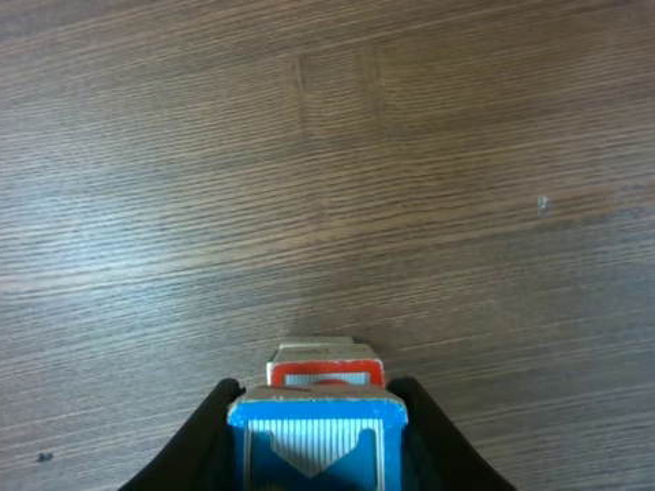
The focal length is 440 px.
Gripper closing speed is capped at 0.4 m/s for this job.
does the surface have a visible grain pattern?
yes, streaky wood grain

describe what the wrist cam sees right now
A wood-grain surface fills most of the view, with a bright glare patch on the left. At the bottom edge, a block with a blue border sits between two dark gripper fingers, and a red-bordered block shows just beyond it.

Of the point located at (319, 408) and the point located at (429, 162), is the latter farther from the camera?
yep

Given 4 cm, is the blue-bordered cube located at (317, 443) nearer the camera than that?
nope

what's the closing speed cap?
0.4 m/s

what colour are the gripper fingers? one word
Black

